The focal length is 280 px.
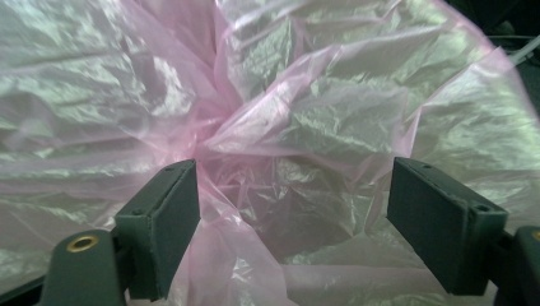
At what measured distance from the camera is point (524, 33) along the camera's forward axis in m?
1.467

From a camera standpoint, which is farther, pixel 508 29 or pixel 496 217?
pixel 508 29

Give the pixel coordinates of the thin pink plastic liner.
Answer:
(268, 128)

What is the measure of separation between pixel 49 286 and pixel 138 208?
2.2 centimetres

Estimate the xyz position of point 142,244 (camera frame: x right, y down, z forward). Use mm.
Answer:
(-30, 21, 65)

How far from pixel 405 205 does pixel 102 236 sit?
0.285 feet

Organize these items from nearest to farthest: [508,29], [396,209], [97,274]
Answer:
[97,274] → [396,209] → [508,29]

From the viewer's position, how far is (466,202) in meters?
0.068

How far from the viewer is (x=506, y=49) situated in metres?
1.484

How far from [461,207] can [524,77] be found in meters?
1.915

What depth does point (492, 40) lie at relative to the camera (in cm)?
149.3

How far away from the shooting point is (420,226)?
8.2 centimetres

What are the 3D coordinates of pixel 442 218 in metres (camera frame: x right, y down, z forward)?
(0.046, 0.017, 0.073)

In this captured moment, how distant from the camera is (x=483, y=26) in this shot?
1361 mm

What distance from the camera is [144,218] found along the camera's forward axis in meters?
0.063

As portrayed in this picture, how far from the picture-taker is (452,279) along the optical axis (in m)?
0.069
